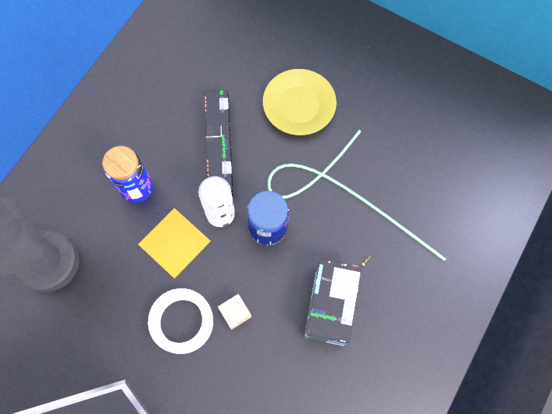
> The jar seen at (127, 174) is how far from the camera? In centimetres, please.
roughly 95.7 centimeters
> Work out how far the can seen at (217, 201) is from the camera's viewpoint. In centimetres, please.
roughly 94.6 centimeters
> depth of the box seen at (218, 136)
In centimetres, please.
roughly 108.6 centimeters
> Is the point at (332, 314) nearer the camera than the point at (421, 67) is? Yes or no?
yes
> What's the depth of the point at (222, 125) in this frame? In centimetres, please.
roughly 109.3 centimeters
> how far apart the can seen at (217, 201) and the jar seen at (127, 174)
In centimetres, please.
roughly 15.4 centimeters
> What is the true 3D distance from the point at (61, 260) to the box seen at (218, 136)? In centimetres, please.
roughly 35.7 centimeters
